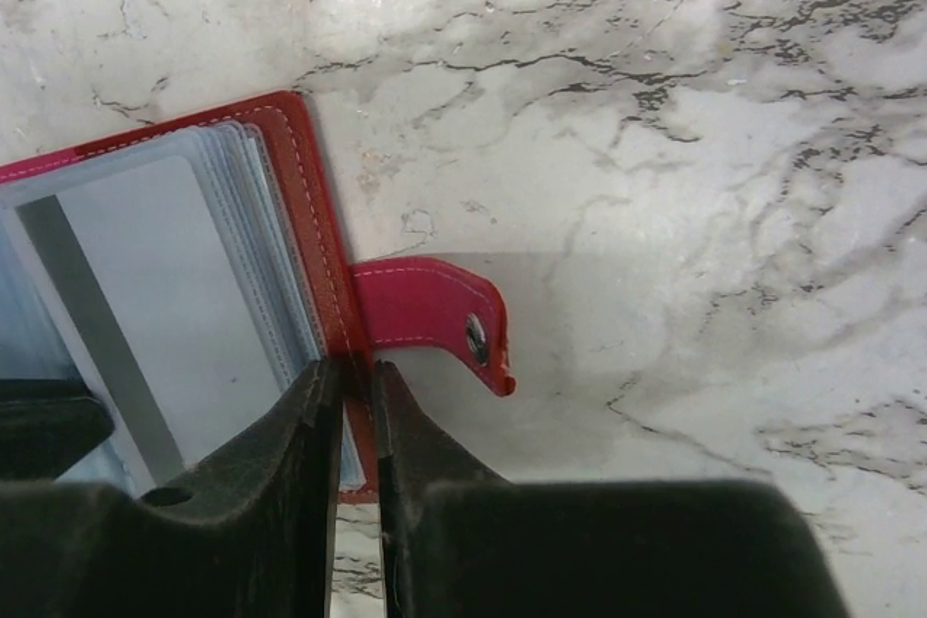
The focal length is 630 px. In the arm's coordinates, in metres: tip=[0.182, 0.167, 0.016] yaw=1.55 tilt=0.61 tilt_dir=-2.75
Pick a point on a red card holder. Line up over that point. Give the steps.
Red card holder: pixel (406, 301)
Where the gripper would land: (362, 365)
Offset right in the picture ≈ 0.012 m
Offset up in the picture ≈ 0.018 m
Picture right, in the arm's axes = (cos(yaw), sin(yaw)) = (cos(1.55), sin(1.55)) = (0.021, 1.000)
Picture up, in the arm's axes = (-sin(yaw), cos(yaw)) = (-1.000, 0.021)
Move = offset right × picture right + offset up × picture up = 0.012 × (0.021, 1.000) + 0.018 × (-1.000, 0.021) = (-0.018, 0.012) m
Goal = tip + move = (0.182, 0.167) + (-0.018, 0.012) = (0.164, 0.179) m
Length of the move = √((-0.018)² + 0.012²) = 0.022 m
Lined up to begin with (within 0.02 m)? 0.022 ≥ 0.02, so no
